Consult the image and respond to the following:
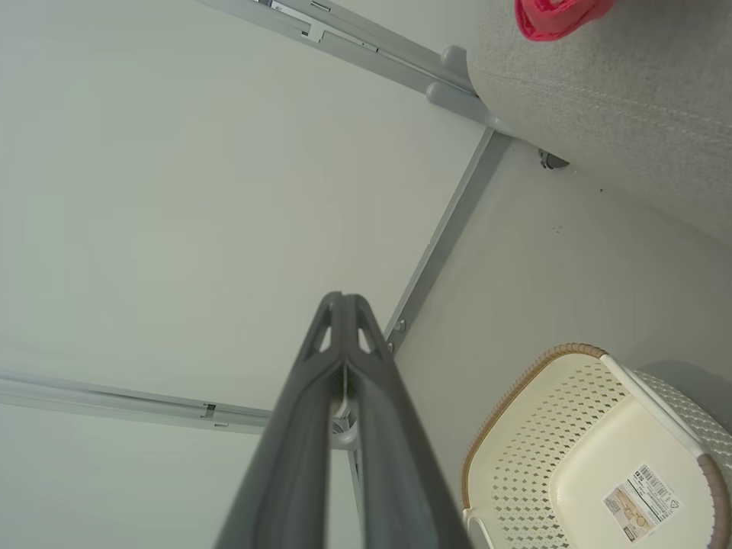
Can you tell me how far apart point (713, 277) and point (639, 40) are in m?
0.371

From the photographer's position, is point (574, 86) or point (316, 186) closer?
point (574, 86)

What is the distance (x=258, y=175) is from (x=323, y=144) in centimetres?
15.3

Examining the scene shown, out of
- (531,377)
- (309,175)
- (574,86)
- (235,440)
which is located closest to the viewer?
(574,86)

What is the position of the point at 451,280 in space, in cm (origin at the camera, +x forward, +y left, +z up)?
(93.7, -20.7, -1.7)

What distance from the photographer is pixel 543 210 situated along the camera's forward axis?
0.719m

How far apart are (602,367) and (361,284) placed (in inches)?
22.83

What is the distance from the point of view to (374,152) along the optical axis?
79.7cm

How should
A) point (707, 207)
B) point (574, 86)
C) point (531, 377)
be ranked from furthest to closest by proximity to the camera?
point (531, 377) > point (574, 86) > point (707, 207)

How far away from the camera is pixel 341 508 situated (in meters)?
0.900

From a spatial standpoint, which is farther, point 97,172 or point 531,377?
point 97,172

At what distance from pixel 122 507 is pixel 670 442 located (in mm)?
928

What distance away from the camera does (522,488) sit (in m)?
0.538

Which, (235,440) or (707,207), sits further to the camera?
(235,440)

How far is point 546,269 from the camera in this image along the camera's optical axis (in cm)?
68.4

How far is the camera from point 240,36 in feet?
2.120

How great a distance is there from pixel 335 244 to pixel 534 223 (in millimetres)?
418

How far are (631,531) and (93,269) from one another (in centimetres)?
104.8

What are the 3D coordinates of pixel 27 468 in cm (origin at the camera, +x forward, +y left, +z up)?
(68.1, 69.8, -40.3)

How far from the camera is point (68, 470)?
2.333ft

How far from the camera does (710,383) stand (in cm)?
43.0

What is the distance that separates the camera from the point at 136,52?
62.1cm

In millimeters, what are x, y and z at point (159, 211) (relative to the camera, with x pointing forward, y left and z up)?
(763, 446, 136)
